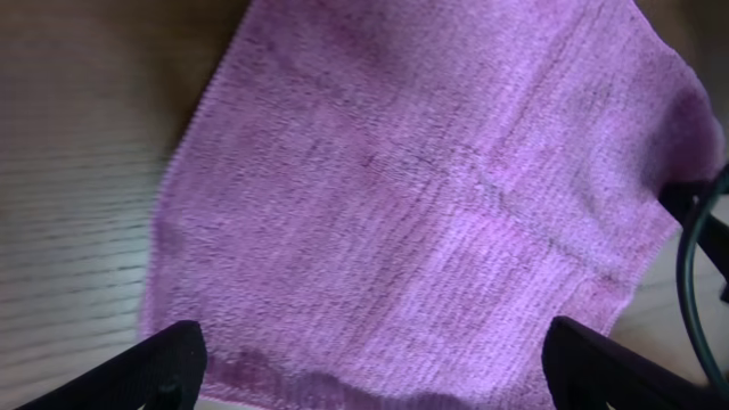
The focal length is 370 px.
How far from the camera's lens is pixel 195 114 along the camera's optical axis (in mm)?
158

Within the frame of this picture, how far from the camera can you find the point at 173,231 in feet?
0.546

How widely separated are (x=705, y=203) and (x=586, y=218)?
0.225 feet

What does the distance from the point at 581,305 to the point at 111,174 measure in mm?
295

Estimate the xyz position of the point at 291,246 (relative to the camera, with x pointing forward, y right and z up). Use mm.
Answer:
(186, -38, -20)

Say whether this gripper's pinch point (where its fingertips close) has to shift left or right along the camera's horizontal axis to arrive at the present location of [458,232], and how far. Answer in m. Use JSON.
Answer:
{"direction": "right", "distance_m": 0.053}

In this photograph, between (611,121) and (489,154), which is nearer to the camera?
(489,154)

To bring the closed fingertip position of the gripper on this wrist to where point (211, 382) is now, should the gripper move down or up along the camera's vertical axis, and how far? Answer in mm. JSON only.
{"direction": "down", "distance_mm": 56}

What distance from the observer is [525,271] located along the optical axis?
9.21 inches

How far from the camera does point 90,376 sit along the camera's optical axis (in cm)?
6.7

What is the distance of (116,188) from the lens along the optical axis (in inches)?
6.11

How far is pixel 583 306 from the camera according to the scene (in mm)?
264

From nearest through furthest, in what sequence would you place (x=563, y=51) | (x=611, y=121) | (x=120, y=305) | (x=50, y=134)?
(x=50, y=134) → (x=120, y=305) → (x=563, y=51) → (x=611, y=121)

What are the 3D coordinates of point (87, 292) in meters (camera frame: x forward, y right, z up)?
(0.161, -0.123, -0.038)

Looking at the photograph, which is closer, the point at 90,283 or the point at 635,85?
the point at 90,283

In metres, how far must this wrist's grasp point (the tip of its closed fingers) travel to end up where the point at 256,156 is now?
0.106

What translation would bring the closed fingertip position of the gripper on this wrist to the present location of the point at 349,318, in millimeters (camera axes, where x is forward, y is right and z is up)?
(111, -9, -29)

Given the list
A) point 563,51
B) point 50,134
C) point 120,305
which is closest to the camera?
point 50,134

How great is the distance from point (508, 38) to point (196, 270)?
0.193 meters

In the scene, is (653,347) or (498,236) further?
(653,347)

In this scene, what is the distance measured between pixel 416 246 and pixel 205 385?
0.427 feet

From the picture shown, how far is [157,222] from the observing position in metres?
0.163

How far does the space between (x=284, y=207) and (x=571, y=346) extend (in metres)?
0.135

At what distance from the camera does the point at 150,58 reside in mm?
148

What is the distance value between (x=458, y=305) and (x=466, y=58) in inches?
5.59

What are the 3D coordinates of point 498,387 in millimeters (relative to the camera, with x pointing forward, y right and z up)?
(257, 92, -127)

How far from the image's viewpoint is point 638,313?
0.289 metres
